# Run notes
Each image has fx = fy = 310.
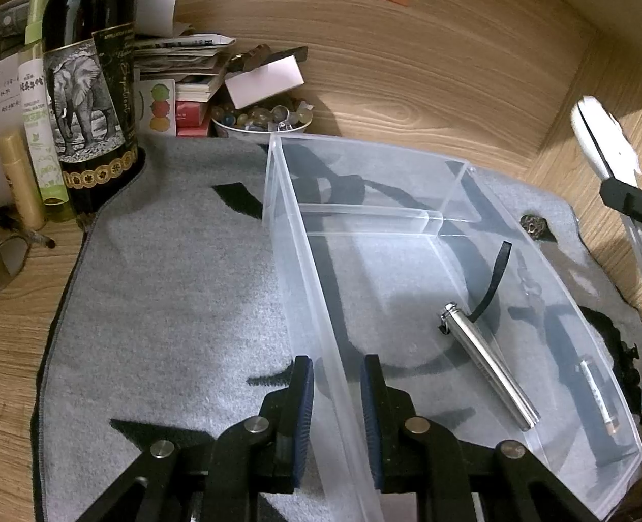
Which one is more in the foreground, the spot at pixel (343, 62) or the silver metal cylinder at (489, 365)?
Going with the silver metal cylinder at (489, 365).
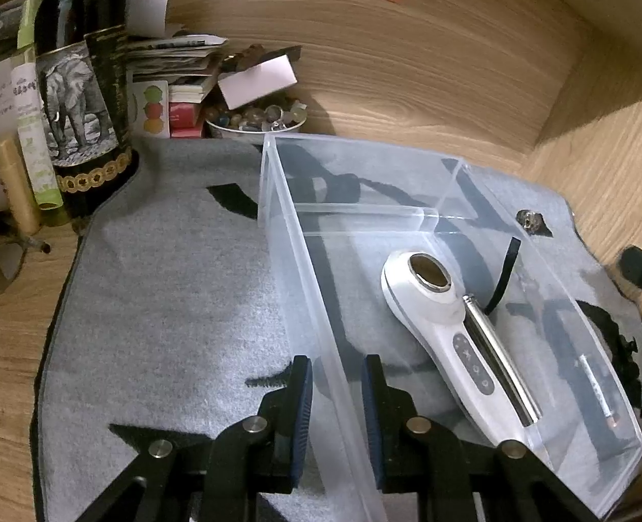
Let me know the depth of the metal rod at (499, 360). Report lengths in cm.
Around 17.3 cm.
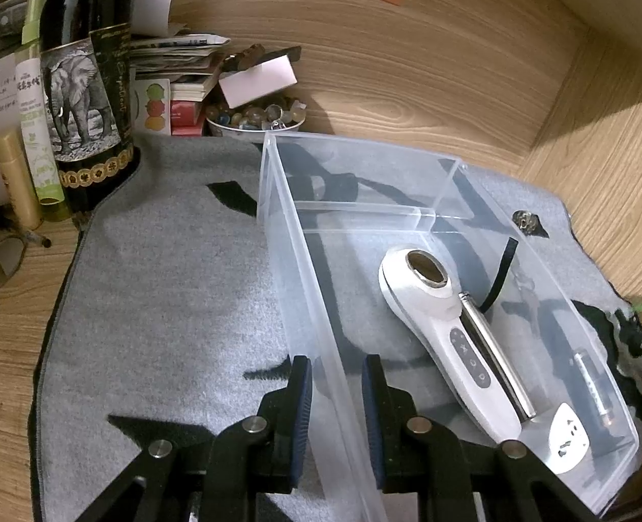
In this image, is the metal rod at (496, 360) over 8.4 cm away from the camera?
Yes
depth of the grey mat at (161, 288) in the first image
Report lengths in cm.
I'd estimate 18.1 cm.
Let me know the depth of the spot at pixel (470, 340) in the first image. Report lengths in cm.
Roughly 17.9 cm.
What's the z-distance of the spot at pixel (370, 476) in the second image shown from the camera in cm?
7.3 cm.
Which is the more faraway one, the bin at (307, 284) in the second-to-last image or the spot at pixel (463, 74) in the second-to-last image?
Probably the spot at pixel (463, 74) in the second-to-last image.
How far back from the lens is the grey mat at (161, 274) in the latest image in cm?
About 18.9 cm.
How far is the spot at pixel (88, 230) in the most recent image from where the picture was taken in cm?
17.7 cm.
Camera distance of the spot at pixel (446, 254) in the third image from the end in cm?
It's 25.8 cm away.
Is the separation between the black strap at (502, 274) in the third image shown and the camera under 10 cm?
No
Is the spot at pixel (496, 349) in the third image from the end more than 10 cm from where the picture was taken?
Yes
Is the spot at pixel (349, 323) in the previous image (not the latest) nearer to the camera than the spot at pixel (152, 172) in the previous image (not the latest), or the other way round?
The spot at pixel (349, 323) in the previous image (not the latest), by the look of it.
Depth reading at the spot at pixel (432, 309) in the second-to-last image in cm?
Its depth is about 16.8 cm.
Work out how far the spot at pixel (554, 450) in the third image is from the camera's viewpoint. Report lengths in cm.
Close to 10.2 cm.
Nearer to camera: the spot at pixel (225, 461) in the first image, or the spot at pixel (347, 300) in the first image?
The nearer one is the spot at pixel (225, 461) in the first image.
